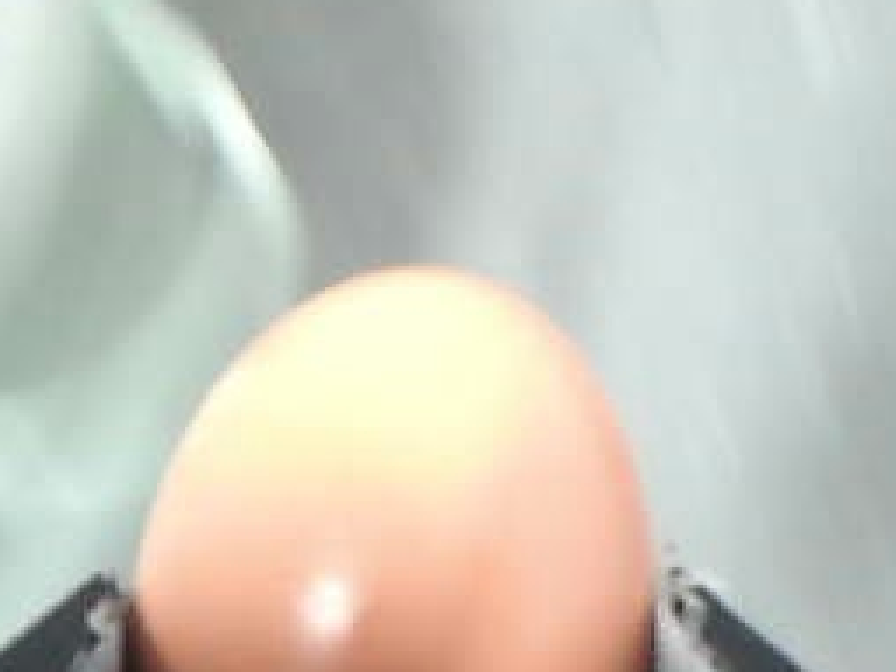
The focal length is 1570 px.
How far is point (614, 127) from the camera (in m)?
0.361
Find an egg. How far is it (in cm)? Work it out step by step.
Pixel: (393, 586)
Edges: (131, 630), (649, 630)
Size in the image = 649 − 131 = 518 px
Real size ≈ 3.9 cm
Depth = focal length × real size / size in the image = 1570 × 3.9 / 518 = 11.8 cm
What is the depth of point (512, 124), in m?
0.363
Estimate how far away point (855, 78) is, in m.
0.361
